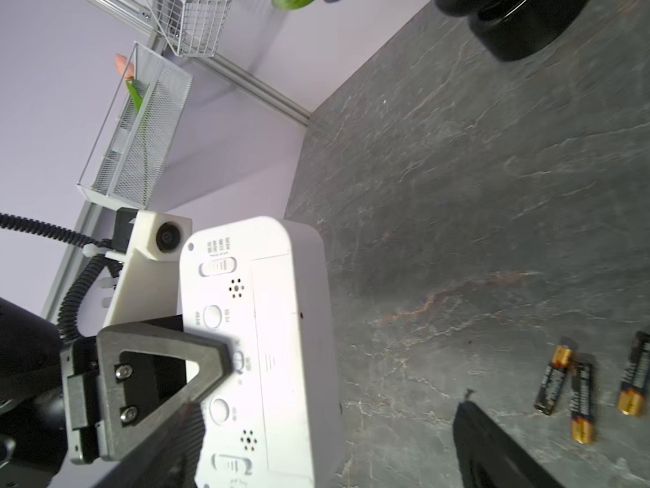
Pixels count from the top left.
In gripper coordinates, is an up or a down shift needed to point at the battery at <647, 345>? down
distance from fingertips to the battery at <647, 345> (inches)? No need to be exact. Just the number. 8
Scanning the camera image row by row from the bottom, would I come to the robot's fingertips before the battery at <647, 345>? yes
